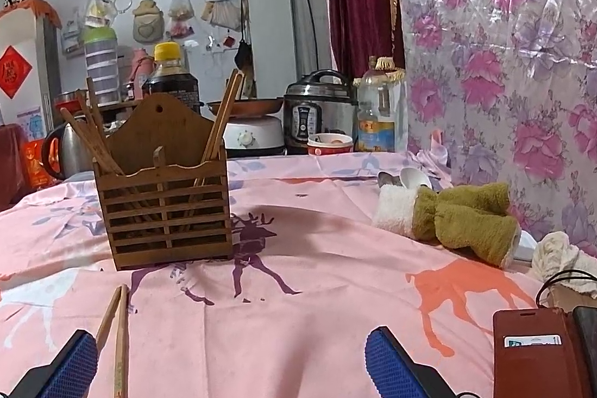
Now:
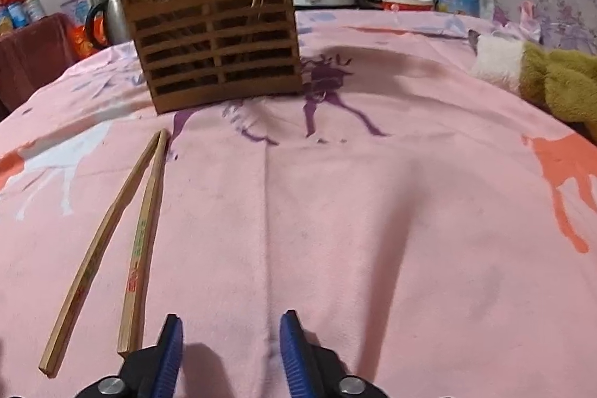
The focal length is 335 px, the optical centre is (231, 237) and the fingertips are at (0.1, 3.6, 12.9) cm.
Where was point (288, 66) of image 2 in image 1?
[222, 235]
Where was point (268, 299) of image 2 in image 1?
out of view
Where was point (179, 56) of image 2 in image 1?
[137, 223]
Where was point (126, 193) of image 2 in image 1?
[100, 338]
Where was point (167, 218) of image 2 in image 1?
[135, 361]
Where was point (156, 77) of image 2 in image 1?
[117, 238]
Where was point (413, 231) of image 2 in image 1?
[308, 365]
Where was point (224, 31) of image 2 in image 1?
[173, 206]
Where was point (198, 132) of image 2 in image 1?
[151, 290]
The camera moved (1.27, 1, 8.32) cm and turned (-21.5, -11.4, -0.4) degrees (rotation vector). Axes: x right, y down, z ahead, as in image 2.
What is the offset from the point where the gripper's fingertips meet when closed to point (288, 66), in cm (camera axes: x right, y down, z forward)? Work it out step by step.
Match in image 1: (222, 235)
Lens distortion: too large to triangulate
Depth by eye ≈ 26.8 cm
Right of the camera ≈ 5.1 cm
Down from the camera ≈ -15.3 cm
From the fingertips = (right, down, depth) - fingertips = (5.1, -15.3, 26.8) - (0.1, 3.6, 12.9) = (5.0, -18.9, 13.9) cm
Would closing now pinch that exact spot? no
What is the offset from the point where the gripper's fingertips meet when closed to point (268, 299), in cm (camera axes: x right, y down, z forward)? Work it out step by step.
Match in image 1: out of view, so can't triangulate
Depth by eye ≈ 13.6 cm
Right of the camera = (x - centre x) · depth / focal length = (268 - 231) · 13.6 / 335 = 1.5 cm
Down from the camera = (y - centre y) · depth / focal length = (299 - 237) · 13.6 / 335 = 2.5 cm
From the fingertips = (right, down, depth) - fingertips = (1.5, 2.5, 13.6) - (0.1, 3.6, 12.9) = (1.4, -1.1, 0.7) cm
Would closing now pinch that exact spot? maybe
